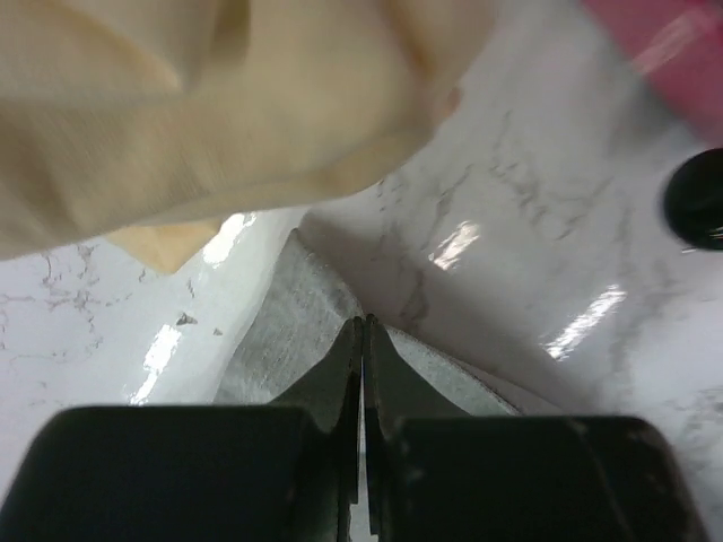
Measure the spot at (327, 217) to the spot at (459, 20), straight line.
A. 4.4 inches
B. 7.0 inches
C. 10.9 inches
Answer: A
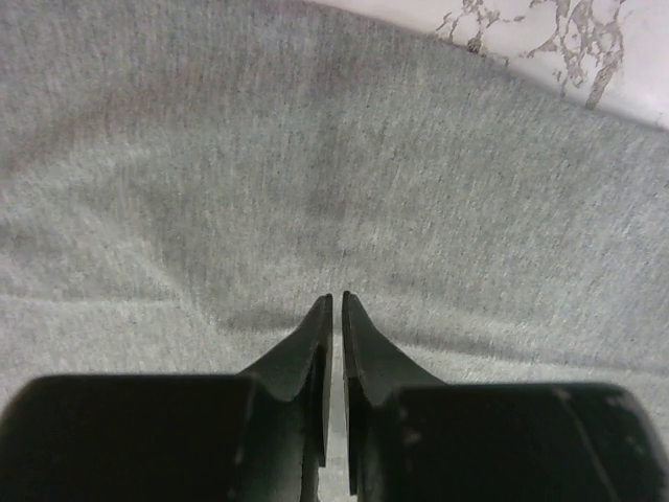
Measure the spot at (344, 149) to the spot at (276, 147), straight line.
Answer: 1.0 inches
